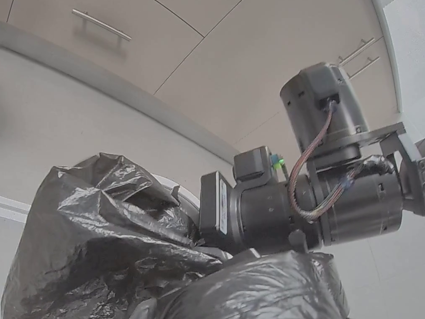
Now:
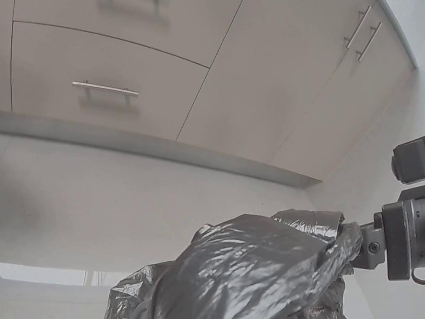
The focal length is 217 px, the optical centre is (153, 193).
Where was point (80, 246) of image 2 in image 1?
[36, 162]
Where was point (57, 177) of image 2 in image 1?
[31, 96]
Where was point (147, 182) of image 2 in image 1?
[114, 125]
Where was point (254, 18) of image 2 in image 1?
[260, 8]
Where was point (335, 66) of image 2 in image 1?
hidden
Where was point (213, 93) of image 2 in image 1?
[200, 62]
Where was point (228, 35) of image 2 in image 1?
[230, 14]
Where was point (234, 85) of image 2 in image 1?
[221, 60]
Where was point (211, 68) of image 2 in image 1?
[205, 37]
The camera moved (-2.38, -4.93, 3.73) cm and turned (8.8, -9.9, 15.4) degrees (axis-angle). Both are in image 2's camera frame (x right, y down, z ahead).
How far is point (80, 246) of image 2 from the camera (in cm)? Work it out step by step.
Match in image 1: (36, 162)
Lens distortion: too large to triangulate
Depth ≈ 43.2 cm
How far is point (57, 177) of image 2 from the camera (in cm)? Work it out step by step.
Match in image 1: (31, 96)
Lens distortion: too large to triangulate
Depth ≈ 53.3 cm
